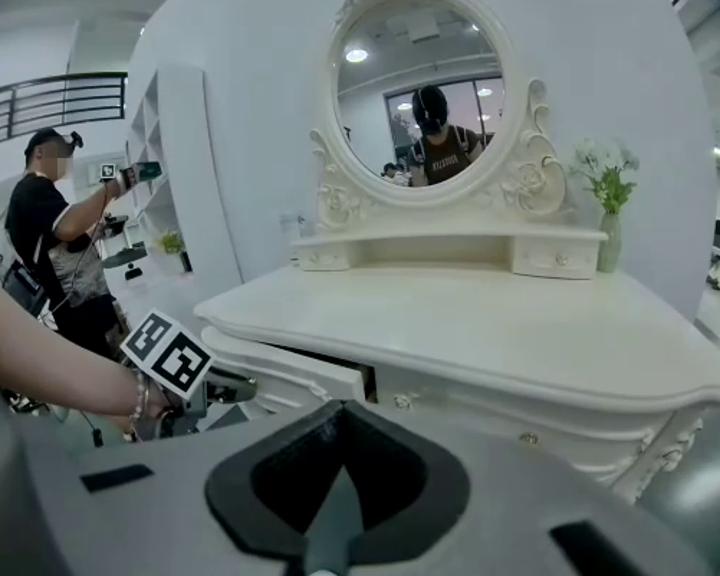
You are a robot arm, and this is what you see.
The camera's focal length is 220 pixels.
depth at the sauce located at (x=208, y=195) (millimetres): sauce not found
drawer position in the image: (x=299, y=374)
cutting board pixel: cutting board not visible
